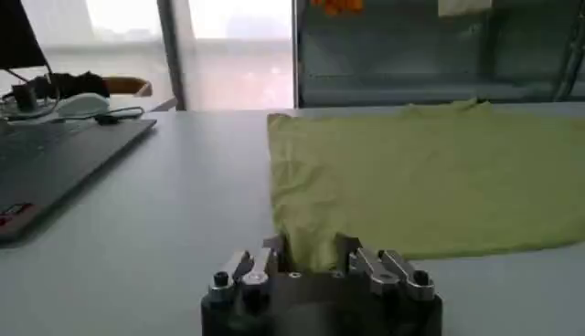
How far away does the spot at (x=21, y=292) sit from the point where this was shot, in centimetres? It's roughly 19.2 centimetres from the lens.
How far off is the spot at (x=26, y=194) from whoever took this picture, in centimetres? Roughly 28.7 centimetres.
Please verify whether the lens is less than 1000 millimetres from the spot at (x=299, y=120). Yes.
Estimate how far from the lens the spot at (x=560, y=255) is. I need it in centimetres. The camera is 21.4 centimetres from the spot at (x=560, y=255).
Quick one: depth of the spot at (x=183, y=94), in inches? Around 70.3 inches.
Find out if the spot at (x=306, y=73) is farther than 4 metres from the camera No.
